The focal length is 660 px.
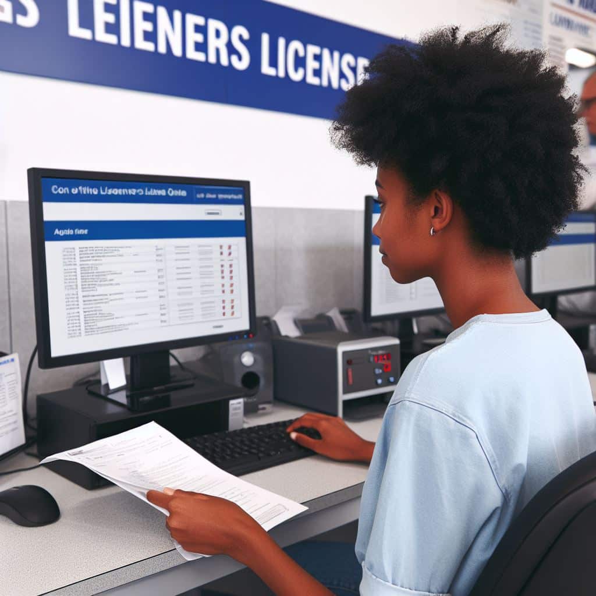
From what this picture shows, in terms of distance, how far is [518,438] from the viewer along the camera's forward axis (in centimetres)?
68

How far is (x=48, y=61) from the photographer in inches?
58.2

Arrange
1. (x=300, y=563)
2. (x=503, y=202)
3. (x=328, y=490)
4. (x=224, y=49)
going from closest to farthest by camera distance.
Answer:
(x=503, y=202), (x=328, y=490), (x=300, y=563), (x=224, y=49)

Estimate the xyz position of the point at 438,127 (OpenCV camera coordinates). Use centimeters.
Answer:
(16, -20, 76)

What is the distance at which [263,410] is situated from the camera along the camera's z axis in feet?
5.32

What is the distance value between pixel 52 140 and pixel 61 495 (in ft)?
2.73

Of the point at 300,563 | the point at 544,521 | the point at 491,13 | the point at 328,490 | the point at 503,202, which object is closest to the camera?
the point at 544,521

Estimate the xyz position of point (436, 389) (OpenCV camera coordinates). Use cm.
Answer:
(14, 9, 68)

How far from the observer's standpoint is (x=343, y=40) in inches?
83.0

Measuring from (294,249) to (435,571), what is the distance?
1.38 meters

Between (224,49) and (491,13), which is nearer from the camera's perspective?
(224,49)

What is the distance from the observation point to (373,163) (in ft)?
2.85

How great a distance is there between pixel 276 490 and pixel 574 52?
2.70 meters

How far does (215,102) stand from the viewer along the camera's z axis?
1.81 m

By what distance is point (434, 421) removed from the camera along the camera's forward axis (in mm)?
667

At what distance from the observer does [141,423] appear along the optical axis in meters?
1.24

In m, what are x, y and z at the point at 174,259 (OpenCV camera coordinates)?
(-0.26, -0.08, 1.38)

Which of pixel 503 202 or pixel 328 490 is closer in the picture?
pixel 503 202

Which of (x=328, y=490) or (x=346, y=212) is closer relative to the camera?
(x=328, y=490)

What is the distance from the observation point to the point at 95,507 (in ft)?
3.43

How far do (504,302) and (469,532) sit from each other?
0.27m

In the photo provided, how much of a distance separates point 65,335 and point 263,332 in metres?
0.58

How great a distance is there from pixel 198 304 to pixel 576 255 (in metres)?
1.73
